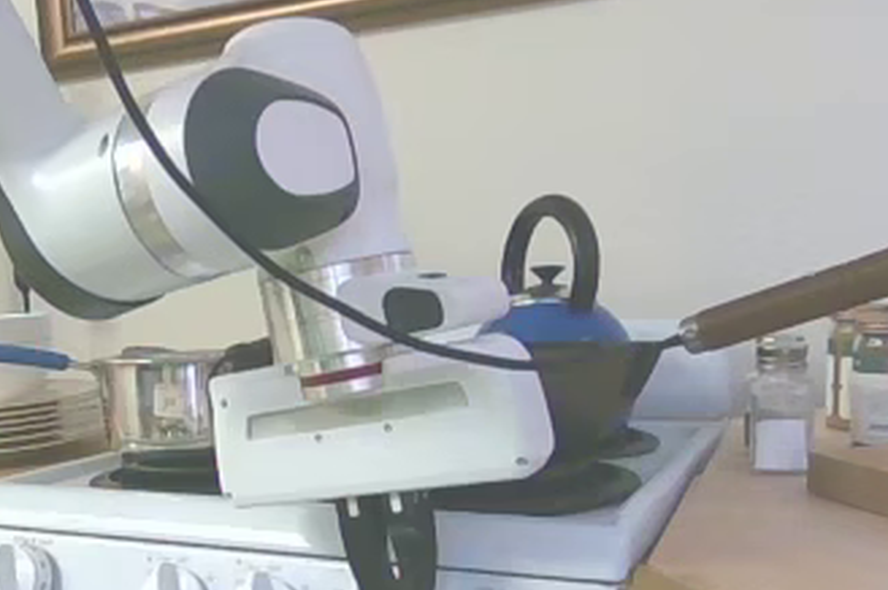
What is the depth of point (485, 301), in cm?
53.8
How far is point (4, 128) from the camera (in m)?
0.522
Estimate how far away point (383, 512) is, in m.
0.588
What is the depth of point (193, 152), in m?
0.464
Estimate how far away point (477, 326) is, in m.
0.534
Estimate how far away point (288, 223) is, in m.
0.485
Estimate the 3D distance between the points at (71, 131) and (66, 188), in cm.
3.9
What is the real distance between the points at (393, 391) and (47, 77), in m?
0.239
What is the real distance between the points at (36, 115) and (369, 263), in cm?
18.3
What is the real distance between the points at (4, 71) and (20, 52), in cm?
1.6
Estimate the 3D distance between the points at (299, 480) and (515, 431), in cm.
13.6
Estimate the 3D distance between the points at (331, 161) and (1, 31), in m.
0.172
